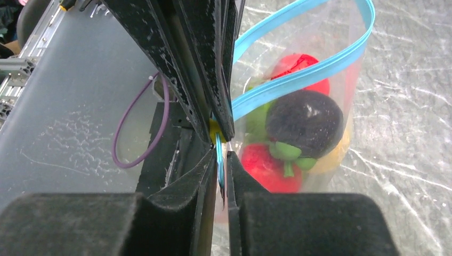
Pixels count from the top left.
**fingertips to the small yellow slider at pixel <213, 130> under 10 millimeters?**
nope

